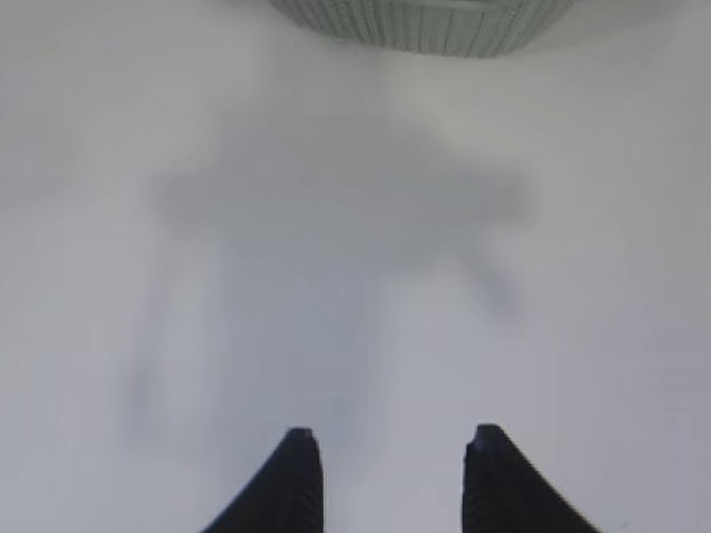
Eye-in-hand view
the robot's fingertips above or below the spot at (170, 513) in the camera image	above
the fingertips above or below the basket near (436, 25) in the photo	below
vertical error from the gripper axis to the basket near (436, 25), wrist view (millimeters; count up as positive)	62
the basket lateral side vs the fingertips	right
